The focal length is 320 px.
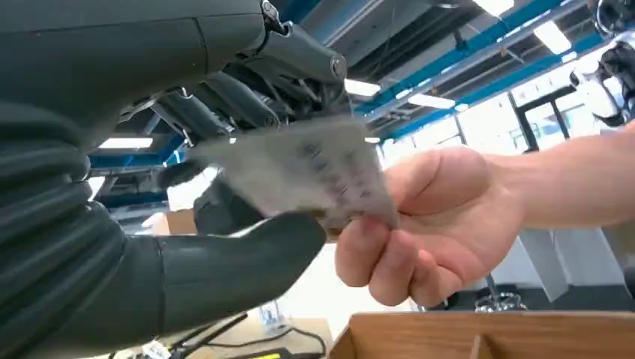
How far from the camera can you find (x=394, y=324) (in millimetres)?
205

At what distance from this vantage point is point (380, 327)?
8.34 inches

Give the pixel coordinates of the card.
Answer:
(299, 172)

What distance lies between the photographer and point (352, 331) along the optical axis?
226mm
